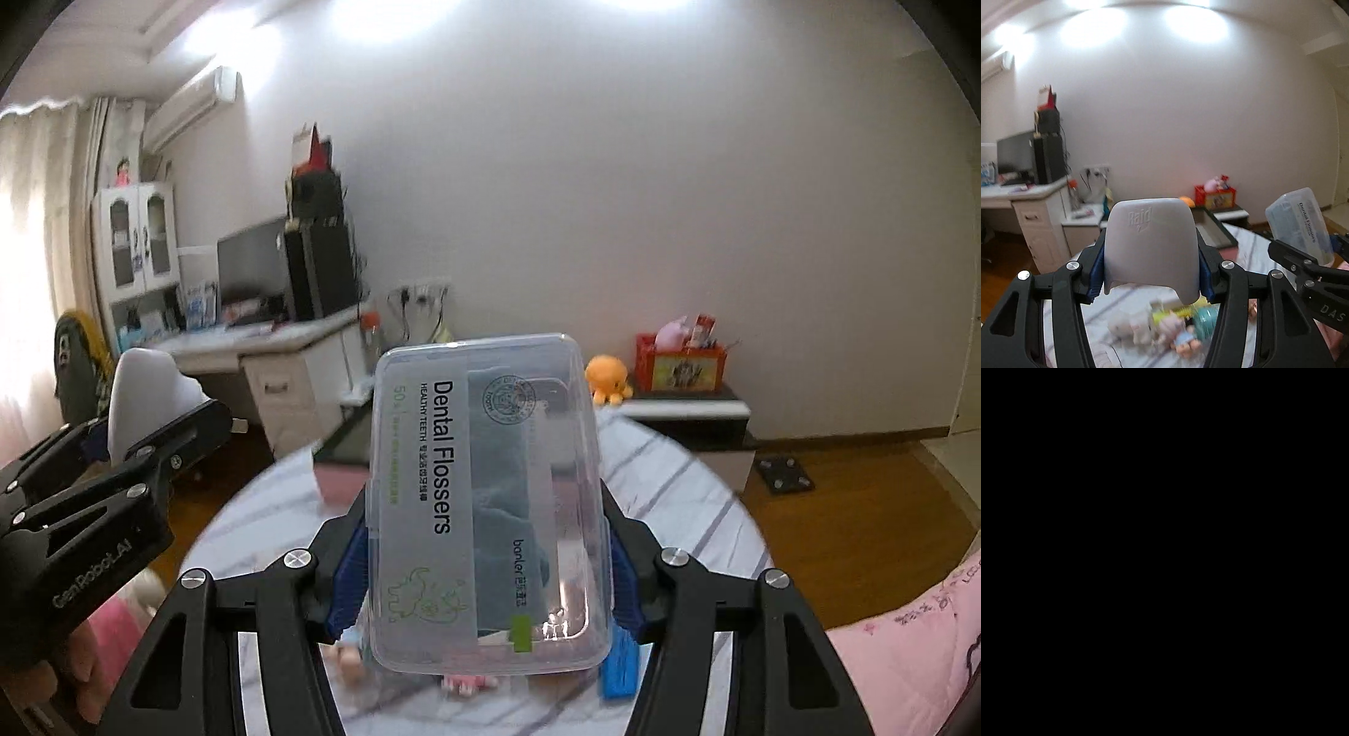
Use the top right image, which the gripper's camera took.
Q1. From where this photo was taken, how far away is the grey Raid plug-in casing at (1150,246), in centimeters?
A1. about 7.9 centimeters

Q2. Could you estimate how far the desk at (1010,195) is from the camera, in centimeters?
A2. about 83.6 centimeters

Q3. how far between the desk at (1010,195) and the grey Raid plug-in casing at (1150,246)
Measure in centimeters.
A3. about 127.8 centimeters

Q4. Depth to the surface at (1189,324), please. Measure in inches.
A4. about 7.3 inches

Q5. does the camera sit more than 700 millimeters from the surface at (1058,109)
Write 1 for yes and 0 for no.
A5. 1

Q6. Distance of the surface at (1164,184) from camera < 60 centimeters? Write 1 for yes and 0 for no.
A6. 0

